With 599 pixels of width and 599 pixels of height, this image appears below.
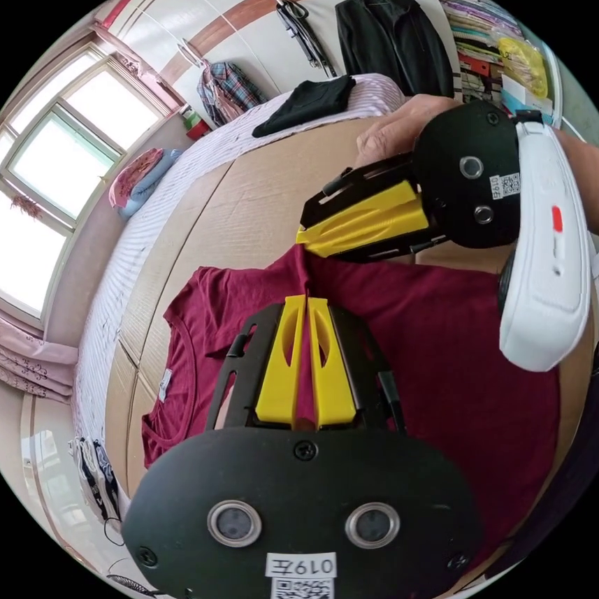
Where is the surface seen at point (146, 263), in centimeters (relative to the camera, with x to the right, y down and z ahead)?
(-67.0, -15.5, 70.0)

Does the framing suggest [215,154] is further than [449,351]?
Yes

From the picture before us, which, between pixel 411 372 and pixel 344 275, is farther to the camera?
pixel 344 275

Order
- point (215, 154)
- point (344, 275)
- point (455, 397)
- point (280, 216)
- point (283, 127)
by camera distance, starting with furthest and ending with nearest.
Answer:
point (215, 154) > point (283, 127) > point (280, 216) > point (344, 275) > point (455, 397)

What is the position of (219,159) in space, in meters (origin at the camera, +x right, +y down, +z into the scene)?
(-0.420, -0.734, 0.832)

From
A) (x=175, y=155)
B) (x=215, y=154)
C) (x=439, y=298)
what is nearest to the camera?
(x=439, y=298)

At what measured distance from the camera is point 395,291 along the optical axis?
22.1 cm

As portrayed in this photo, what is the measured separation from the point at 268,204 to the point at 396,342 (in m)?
0.383

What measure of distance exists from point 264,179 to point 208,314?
380 millimetres

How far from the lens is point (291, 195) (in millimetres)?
388

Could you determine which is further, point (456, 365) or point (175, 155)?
point (175, 155)

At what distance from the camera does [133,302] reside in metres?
0.640

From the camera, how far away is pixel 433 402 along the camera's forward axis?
0.537ft

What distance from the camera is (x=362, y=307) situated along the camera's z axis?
0.234 meters

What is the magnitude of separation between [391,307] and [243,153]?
800 millimetres

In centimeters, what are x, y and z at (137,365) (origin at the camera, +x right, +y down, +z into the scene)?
(-51.4, 21.1, 47.7)

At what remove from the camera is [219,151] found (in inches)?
35.74

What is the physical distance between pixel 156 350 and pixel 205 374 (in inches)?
9.74

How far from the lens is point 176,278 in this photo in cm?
50.7

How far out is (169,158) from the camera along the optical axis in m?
1.519

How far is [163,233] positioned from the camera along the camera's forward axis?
719 mm

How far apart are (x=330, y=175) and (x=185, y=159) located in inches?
71.18

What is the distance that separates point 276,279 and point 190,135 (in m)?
3.414
